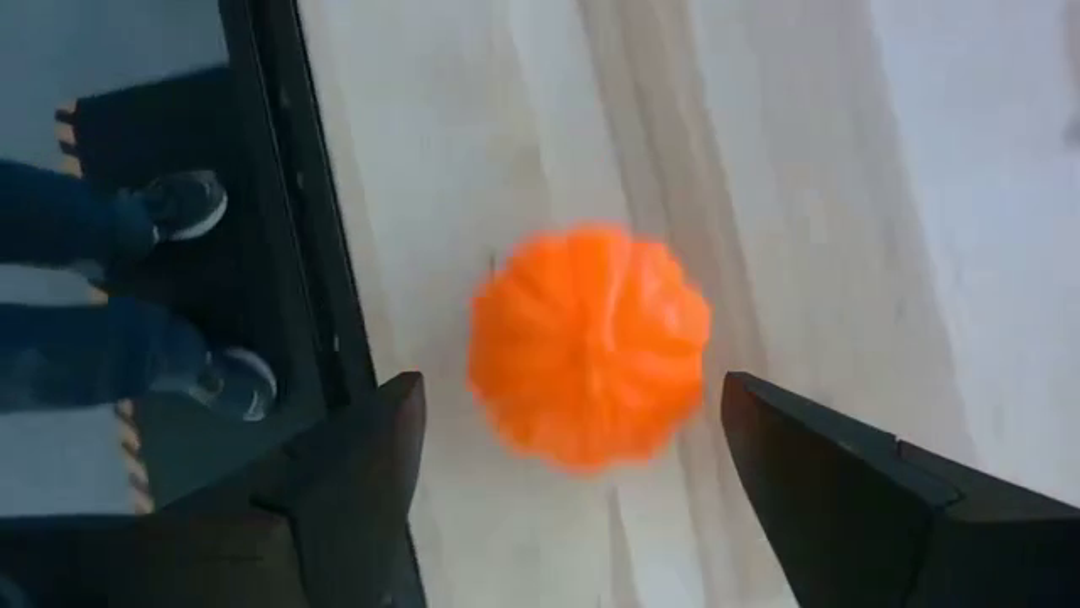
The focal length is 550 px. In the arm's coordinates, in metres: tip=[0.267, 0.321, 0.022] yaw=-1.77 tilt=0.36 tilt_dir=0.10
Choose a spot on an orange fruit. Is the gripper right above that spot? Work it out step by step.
Orange fruit: pixel (589, 343)
Spot straight below the gripper: (590, 395)
Gap right in the image ~ 0.000 m
Gap up in the image ~ 0.010 m
Image right, in the arm's axes = (cos(yaw), sin(yaw)) = (cos(-1.77), sin(-1.77)) = (-0.198, -0.980)
Image up, in the arm's axes = (-sin(yaw), cos(yaw)) = (0.980, -0.198)
Move = gap right * image right + gap up * image up = 0.000 * (-0.198, -0.980) + 0.010 * (0.980, -0.198) = (0.010, -0.002) m
Goal = tip + move = (0.267, 0.321) + (0.010, -0.002) = (0.277, 0.319) m
Length of the move = sqrt(0.010**2 + (-0.002)**2) = 0.010 m
Lined up (within 0.02 m)? 0.010 < 0.02, so yes
